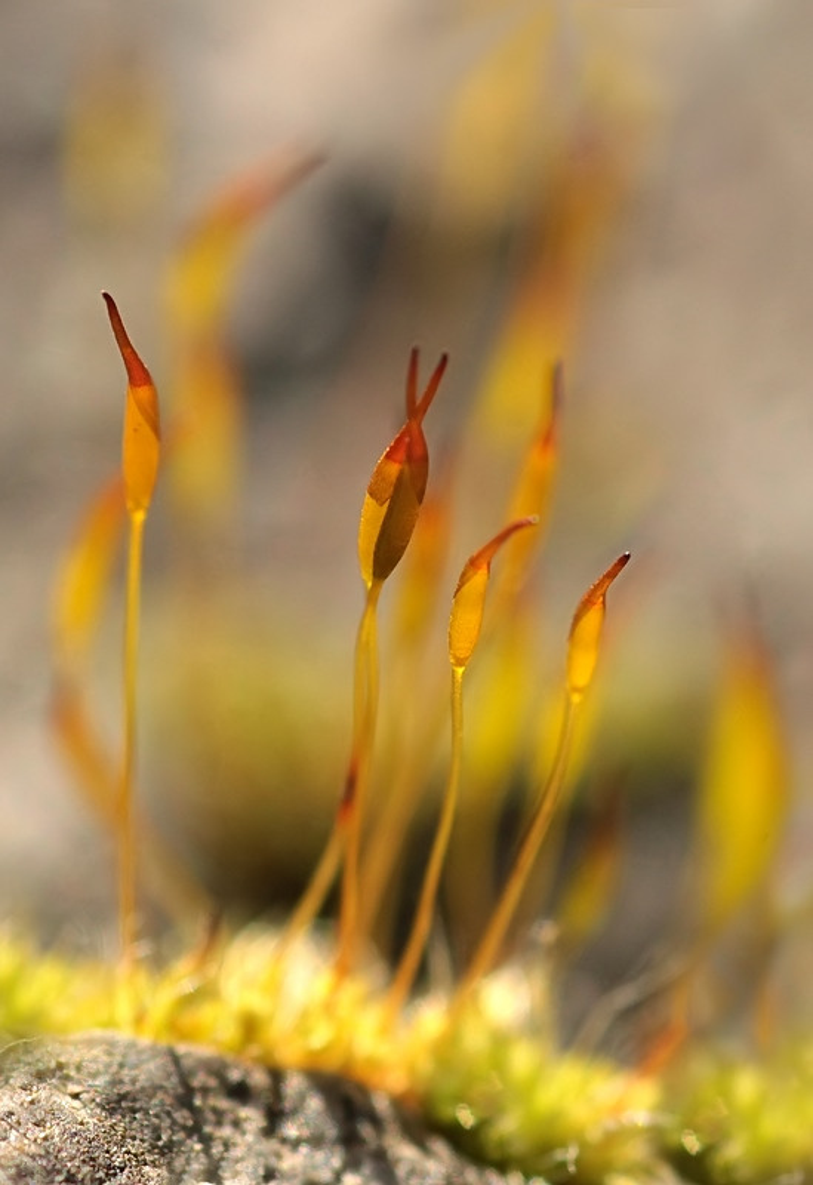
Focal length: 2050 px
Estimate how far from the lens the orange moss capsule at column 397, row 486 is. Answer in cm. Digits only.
3.2

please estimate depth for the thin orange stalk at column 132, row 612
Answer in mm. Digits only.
36

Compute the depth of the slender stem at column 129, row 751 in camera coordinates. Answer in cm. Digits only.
3.6

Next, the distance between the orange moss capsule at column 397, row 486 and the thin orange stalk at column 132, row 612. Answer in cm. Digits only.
0.6

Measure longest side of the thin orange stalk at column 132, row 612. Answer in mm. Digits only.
12

